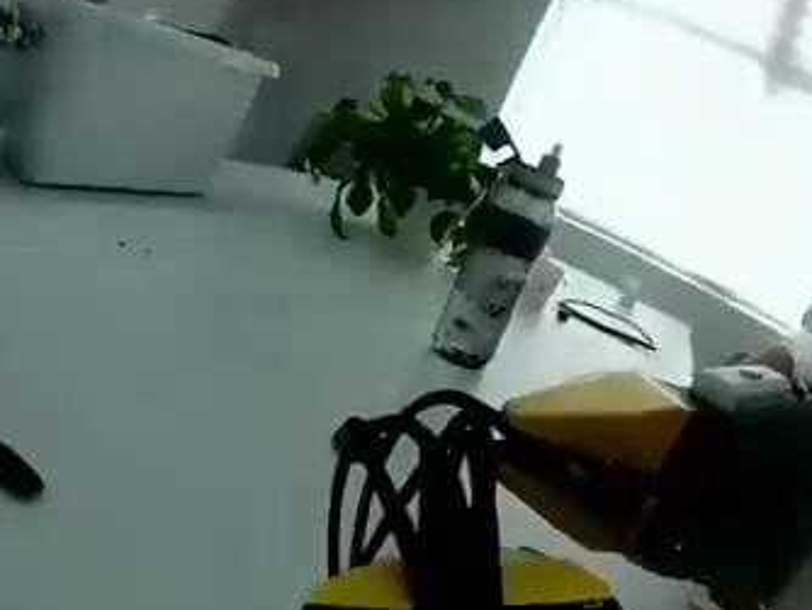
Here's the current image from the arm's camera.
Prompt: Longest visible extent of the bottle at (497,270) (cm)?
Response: 22.7 centimetres

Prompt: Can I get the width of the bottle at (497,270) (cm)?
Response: 7.1 centimetres

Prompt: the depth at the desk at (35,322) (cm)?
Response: 26.9 centimetres

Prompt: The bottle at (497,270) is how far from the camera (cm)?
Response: 50.4 centimetres

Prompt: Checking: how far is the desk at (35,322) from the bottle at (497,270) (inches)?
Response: 16.3 inches

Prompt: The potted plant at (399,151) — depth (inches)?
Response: 32.9 inches

